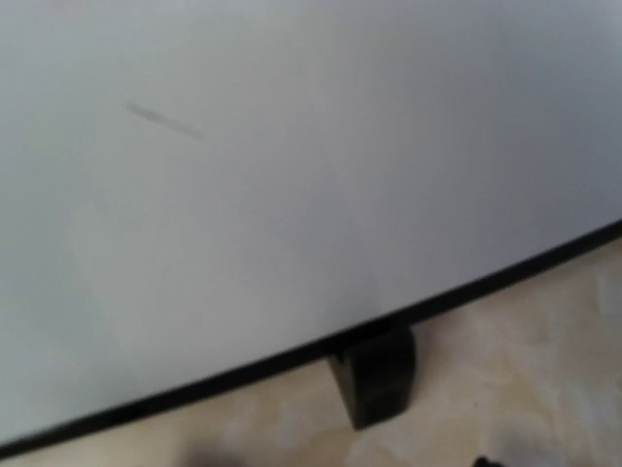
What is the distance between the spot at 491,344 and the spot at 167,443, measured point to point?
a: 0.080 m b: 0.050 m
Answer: a
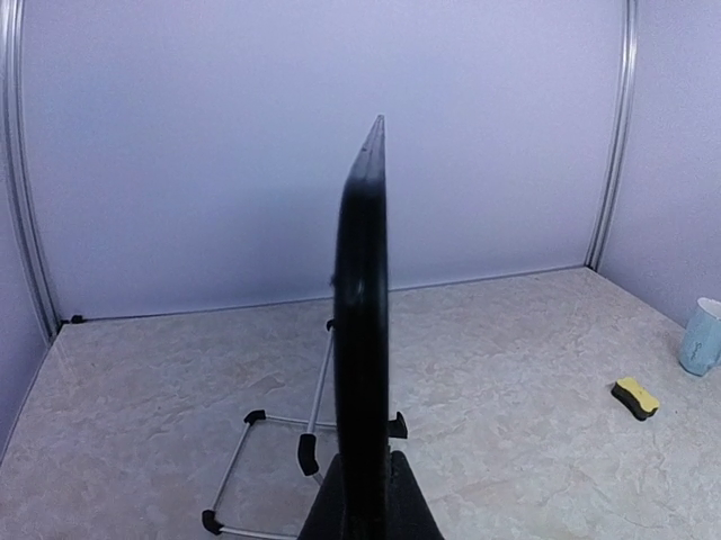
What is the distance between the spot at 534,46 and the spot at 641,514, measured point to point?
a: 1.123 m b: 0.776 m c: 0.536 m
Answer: b
